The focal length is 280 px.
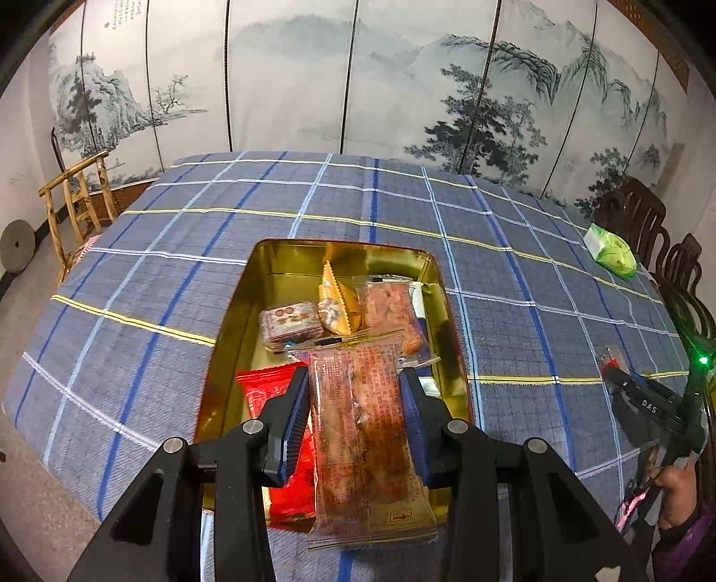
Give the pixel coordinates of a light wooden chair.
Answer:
(75, 201)

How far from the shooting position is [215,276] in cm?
28.1

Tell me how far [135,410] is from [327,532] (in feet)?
0.682

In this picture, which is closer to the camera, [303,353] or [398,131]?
[303,353]

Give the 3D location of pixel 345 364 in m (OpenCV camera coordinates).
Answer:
(-0.004, 0.024, 0.110)

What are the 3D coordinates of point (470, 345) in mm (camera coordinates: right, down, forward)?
(114, 41, 256)

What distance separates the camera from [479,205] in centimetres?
46.4

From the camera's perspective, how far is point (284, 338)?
21.7 cm

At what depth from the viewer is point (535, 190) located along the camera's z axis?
1.039 m

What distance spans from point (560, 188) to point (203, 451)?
61.11 inches

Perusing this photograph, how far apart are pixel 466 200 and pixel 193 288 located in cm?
47.5

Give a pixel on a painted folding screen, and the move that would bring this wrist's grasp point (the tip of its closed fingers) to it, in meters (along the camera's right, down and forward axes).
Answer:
(358,80), offset (0.009, -0.856, 0.634)

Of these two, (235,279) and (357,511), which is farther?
(235,279)

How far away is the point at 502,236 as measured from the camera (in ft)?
1.315

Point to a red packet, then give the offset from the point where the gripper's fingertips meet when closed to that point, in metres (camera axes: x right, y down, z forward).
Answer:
(269,389), offset (-0.060, 0.023, 0.046)

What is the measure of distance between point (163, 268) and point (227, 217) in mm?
124

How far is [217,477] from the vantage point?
5.2 centimetres

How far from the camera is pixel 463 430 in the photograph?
7.1 centimetres

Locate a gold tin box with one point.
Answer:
(286, 259)

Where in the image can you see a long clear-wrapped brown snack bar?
(363, 438)

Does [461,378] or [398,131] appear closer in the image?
[461,378]

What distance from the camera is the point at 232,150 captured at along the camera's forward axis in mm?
991
